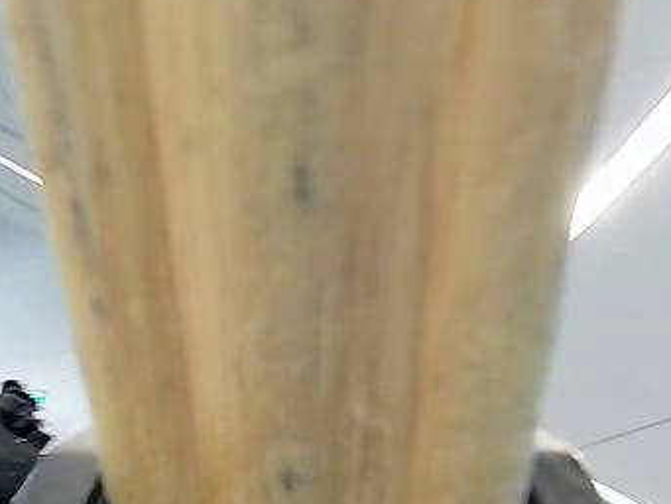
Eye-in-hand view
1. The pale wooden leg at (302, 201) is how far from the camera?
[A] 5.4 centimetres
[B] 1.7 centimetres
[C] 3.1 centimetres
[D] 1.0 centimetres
[A] 5.4 centimetres
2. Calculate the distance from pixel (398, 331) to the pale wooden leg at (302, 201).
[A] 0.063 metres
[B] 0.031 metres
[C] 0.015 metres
[C] 0.015 metres
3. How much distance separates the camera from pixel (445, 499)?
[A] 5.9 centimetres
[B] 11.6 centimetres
[A] 5.9 centimetres
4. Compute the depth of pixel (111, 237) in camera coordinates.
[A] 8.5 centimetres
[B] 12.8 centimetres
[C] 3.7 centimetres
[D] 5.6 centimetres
[D] 5.6 centimetres
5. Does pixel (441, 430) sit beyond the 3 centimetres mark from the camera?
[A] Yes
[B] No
[A] Yes
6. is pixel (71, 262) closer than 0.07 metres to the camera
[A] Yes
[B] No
[A] Yes
